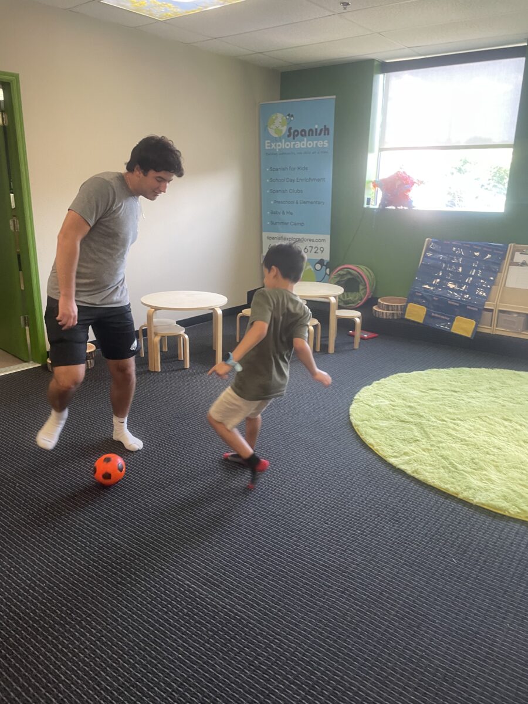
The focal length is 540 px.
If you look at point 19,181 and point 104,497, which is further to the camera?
point 19,181

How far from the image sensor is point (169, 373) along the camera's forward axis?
3906 millimetres

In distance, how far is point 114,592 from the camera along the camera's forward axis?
1803mm

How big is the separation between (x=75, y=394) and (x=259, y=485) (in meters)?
1.56

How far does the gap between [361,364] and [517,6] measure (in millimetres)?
2585

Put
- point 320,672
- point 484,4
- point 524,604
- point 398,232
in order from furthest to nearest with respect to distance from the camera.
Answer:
point 398,232
point 484,4
point 524,604
point 320,672

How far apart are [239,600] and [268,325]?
1004 millimetres

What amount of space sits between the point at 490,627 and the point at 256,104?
5042 mm

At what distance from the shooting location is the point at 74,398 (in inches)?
133

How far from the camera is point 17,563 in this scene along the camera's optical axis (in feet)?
6.31

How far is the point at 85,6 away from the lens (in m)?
3.51

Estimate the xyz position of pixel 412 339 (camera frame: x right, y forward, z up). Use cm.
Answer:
(136, 491, 12)

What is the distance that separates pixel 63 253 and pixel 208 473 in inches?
46.6

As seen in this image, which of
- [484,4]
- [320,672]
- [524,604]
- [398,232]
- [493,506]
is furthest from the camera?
[398,232]

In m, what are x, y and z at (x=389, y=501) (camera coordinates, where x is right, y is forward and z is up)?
(0.56, 2.37, -0.66)

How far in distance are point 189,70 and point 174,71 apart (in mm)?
174

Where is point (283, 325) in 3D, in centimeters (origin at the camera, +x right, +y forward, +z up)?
(8, 220, 11)

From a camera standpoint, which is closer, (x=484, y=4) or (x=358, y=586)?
(x=358, y=586)

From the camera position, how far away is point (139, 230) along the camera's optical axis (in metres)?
4.51

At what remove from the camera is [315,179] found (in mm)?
5273

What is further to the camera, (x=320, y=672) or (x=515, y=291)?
(x=515, y=291)

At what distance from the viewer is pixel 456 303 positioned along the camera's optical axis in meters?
4.71

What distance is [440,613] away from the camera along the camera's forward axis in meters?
1.75
